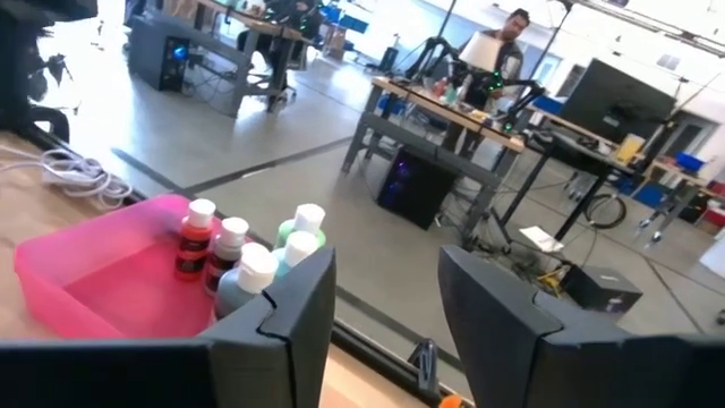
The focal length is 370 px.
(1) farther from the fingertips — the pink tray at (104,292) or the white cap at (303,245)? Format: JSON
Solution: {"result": "pink tray"}
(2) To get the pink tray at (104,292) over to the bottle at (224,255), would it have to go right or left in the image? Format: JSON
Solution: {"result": "right"}
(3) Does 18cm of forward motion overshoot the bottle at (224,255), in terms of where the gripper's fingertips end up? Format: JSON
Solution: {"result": false}
